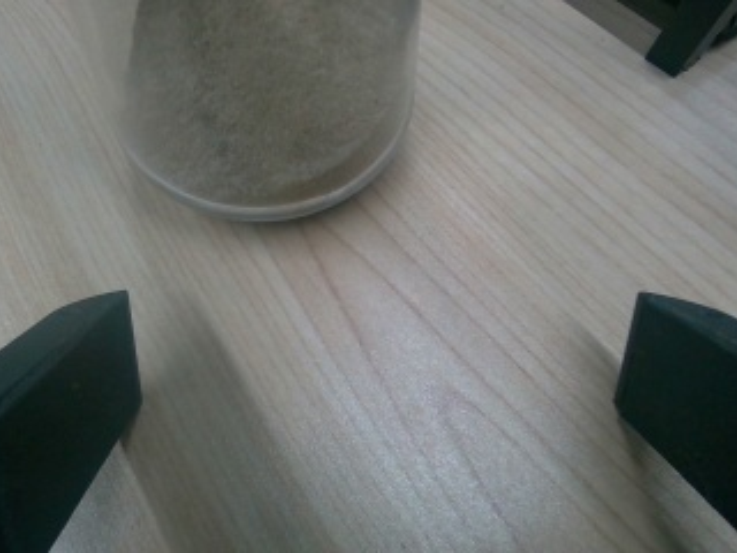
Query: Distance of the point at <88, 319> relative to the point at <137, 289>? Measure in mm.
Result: 42 mm
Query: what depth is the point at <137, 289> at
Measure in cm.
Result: 10.8 cm
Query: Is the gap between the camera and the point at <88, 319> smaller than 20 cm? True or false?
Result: true
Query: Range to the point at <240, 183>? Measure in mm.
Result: 105 mm
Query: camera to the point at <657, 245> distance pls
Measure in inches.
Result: 4.8 in
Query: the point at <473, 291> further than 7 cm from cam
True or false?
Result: true
